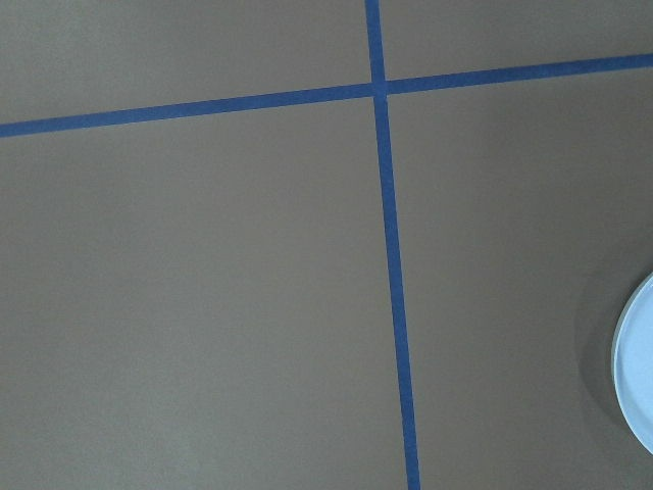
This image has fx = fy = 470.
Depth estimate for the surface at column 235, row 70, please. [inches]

13.9 inches

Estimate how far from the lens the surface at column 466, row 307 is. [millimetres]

362 millimetres

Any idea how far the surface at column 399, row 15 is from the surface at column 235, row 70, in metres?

0.127 metres

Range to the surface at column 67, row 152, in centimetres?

36.4 centimetres

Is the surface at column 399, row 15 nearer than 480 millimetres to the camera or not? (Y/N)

Y

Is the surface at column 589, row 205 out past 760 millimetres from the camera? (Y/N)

N

